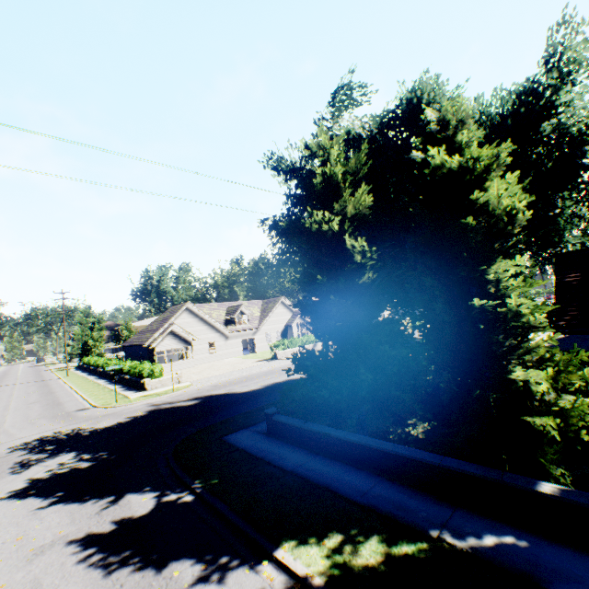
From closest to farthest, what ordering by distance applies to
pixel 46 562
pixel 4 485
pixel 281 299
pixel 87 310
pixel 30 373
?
pixel 46 562 < pixel 4 485 < pixel 281 299 < pixel 30 373 < pixel 87 310

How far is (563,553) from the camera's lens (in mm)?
4723

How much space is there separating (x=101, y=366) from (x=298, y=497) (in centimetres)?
4169

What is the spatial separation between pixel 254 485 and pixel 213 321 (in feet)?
104

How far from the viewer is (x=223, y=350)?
38375mm

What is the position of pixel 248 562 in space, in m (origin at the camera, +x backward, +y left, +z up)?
(-5.46, 0.86, -4.97)

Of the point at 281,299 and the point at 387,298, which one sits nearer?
the point at 387,298

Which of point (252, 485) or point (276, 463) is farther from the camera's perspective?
point (276, 463)

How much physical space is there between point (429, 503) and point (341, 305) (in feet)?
18.7

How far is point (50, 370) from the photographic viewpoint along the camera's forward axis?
55906 mm

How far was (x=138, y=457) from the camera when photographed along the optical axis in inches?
420

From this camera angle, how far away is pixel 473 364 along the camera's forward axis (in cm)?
725

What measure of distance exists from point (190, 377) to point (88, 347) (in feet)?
119

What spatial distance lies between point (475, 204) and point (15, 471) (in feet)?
56.6

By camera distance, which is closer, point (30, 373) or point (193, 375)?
point (193, 375)

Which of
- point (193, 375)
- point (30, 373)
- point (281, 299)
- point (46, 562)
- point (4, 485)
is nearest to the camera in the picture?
point (46, 562)

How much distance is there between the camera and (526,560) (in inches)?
185

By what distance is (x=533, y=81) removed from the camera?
927cm

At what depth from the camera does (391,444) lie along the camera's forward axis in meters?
7.53

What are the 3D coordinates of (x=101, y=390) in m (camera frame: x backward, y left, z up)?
(-25.53, 16.71, -8.34)

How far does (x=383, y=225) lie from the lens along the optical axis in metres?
13.9

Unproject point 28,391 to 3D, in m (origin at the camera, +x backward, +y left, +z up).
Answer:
(-31.23, 28.16, -10.30)

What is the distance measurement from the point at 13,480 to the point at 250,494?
904 centimetres
